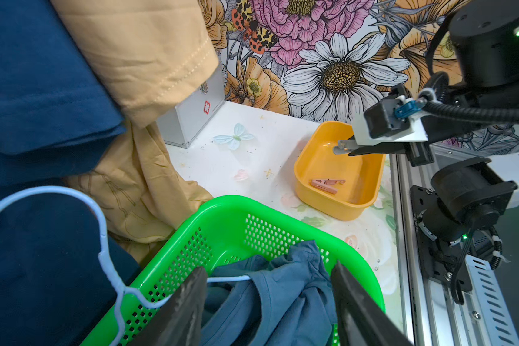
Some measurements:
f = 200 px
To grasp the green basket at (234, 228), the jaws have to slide left.
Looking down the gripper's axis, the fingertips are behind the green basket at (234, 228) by 7.6 in.
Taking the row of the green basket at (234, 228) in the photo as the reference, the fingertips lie below it.
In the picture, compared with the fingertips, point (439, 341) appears lower.
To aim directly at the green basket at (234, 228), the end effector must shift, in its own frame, down.
